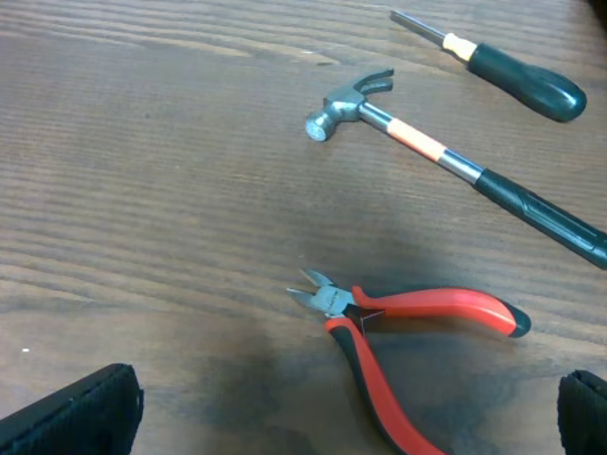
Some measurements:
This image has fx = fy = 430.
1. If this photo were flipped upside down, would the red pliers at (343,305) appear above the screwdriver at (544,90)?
yes
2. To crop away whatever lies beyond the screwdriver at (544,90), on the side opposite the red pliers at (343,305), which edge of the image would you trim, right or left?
right
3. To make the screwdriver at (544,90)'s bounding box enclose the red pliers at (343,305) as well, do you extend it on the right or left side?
left
